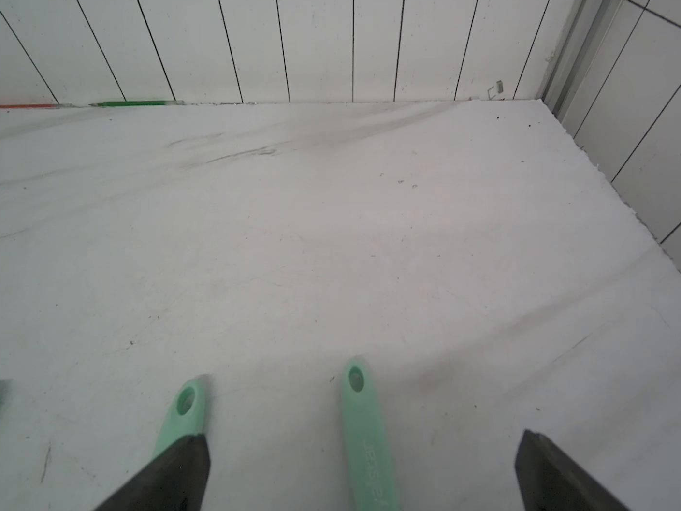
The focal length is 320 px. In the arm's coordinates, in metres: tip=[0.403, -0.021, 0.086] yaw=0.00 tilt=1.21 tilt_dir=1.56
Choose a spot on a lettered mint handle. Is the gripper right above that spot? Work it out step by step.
Lettered mint handle: pixel (373, 479)
Spot straight below the gripper: (357, 496)
Gap right in the picture ≈ 0.007 m
Gap up in the picture ≈ 0.007 m
Picture right, in the arm's axes = (cos(yaw), sin(yaw)) = (cos(0.00), sin(0.00)) = (1.000, 0.000)
Picture up, in the arm's axes = (-sin(yaw), cos(yaw)) = (0.000, 1.000)
Move = gap right × picture right + gap up × picture up = 0.007 × (1.000, 0.000) + 0.007 × (0.000, 1.000) = (0.007, 0.007) m
New position = tip + move = (0.403, -0.021) + (0.007, 0.007) = (0.410, -0.014) m
Length of the move = √(0.007² + 0.007²) = 0.010 m
Lined up (within 0.02 m)? 0.010 < 0.02, so yes
